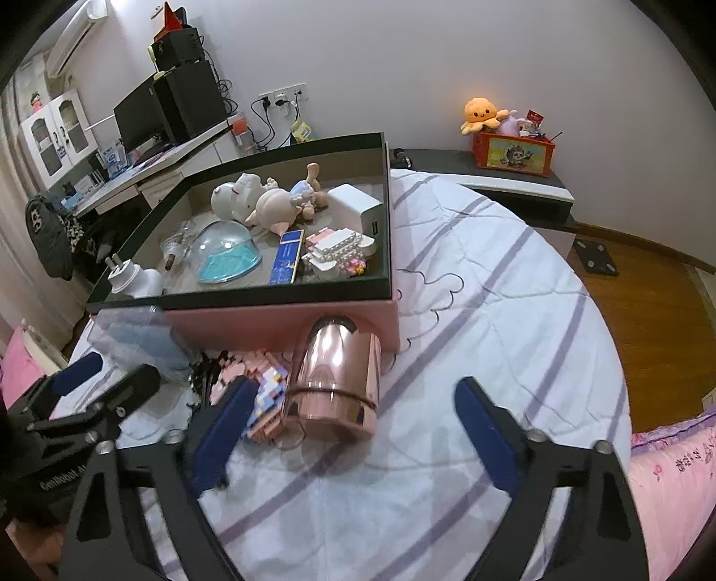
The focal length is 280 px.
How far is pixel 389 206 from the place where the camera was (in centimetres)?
16.4

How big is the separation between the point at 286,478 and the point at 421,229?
20.9 cm

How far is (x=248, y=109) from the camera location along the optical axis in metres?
1.047

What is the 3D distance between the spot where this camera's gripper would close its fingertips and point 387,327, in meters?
0.033

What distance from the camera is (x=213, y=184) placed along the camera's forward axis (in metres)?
0.313

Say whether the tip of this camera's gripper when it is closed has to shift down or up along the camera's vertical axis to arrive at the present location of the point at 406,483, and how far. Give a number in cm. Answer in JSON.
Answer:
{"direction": "down", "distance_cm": 4.9}

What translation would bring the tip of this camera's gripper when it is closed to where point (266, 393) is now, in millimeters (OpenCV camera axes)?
(-46, 9, 5)

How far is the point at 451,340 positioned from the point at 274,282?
123 mm

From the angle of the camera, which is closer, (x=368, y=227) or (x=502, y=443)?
(x=502, y=443)

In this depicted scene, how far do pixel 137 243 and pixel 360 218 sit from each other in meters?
0.255

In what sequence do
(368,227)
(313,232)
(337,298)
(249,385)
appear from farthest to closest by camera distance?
(313,232) > (368,227) > (337,298) > (249,385)

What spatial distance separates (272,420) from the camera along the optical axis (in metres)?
0.130

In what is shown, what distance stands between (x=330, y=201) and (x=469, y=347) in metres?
0.151

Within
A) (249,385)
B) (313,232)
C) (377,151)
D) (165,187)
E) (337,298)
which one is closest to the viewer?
(249,385)

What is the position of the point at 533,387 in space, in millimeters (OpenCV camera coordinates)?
(101, 45, 126)

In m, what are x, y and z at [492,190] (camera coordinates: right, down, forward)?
(0.495, -0.413, 0.827)

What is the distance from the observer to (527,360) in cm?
13.7

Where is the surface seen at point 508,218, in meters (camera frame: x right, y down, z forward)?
(0.145, -0.083, 0.220)

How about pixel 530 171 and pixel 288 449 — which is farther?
pixel 530 171

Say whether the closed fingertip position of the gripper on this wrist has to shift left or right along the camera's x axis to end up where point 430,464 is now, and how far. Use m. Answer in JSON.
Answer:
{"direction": "right", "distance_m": 0.036}

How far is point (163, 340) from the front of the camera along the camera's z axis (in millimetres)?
141

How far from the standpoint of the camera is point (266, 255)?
234 millimetres

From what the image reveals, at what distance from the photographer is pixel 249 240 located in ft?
0.780

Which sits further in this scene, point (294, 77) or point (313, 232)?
point (294, 77)

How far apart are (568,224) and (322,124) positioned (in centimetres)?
116.7

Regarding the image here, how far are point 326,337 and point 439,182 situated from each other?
9.28 inches

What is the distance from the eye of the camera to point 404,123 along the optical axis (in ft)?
3.369
